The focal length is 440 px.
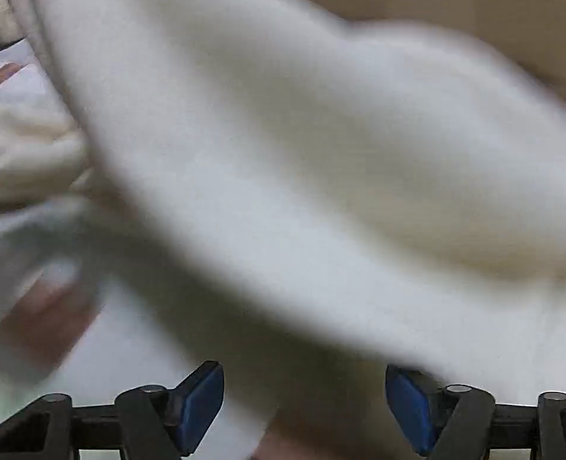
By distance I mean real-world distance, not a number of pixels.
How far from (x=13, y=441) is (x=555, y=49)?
1.933ft

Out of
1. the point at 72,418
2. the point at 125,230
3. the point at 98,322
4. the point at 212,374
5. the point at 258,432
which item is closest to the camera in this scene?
the point at 72,418

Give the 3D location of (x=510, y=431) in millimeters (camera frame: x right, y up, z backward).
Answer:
(49, -42, -78)

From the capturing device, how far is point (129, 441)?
7.0 cm

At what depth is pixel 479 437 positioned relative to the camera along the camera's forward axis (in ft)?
0.225

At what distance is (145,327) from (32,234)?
14.0 cm

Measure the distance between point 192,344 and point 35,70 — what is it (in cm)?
50.1

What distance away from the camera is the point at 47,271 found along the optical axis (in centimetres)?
28.2

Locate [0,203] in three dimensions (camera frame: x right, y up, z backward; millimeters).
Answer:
(-252, 29, -336)

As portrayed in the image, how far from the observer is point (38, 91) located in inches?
18.65

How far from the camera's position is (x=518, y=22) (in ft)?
1.434

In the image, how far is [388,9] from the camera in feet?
1.708

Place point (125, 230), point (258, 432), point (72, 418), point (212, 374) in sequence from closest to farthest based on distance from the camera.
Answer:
point (72, 418)
point (212, 374)
point (258, 432)
point (125, 230)

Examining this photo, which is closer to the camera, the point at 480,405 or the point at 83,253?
the point at 480,405

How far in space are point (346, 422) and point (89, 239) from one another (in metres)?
0.216

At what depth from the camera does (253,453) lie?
197mm

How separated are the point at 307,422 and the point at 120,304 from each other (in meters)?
0.136

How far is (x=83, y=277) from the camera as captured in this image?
0.277 m

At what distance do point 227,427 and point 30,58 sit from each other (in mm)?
621

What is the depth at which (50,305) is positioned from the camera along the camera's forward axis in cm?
26.1

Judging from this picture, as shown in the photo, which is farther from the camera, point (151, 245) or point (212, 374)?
point (151, 245)

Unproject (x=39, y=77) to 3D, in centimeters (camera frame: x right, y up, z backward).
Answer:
(-32.5, 21.1, -50.3)

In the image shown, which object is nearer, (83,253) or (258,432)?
(258,432)
